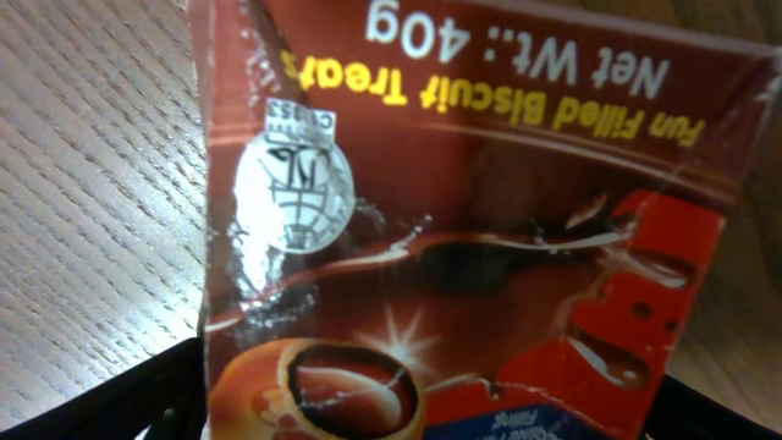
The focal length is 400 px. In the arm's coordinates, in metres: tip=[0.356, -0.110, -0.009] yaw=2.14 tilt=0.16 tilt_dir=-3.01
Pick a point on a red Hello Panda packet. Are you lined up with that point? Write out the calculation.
Red Hello Panda packet: pixel (482, 152)
Spot straight below the gripper: (389, 351)
Gap right in the image ≈ 0.007 m
Gap up in the image ≈ 0.055 m
Image right, in the arm's axes = (cos(yaw), sin(yaw)) = (cos(2.14), sin(2.14)) = (-0.539, 0.842)
Image up, in the arm's axes = (-sin(yaw), cos(yaw)) = (-0.842, -0.539)
Move = gap right × image right + gap up × image up = 0.007 × (-0.539, 0.842) + 0.055 × (-0.842, -0.539) = (-0.050, -0.024) m
Goal = tip + move = (0.356, -0.110) + (-0.050, -0.024) = (0.306, -0.134) m
Distance to move = √((-0.050)² + (-0.024)²) = 0.055 m
Lined up (within 0.02 m)? 0.055 ≥ 0.02, so no
